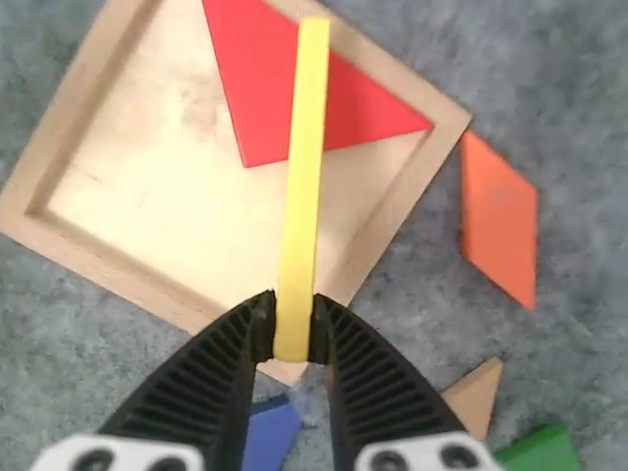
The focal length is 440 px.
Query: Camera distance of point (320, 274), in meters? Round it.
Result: about 0.17 m
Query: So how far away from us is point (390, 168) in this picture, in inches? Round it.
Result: about 6 in
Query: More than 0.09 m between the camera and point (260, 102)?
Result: yes
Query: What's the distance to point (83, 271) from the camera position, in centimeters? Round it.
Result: about 16 cm
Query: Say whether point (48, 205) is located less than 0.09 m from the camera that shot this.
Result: no
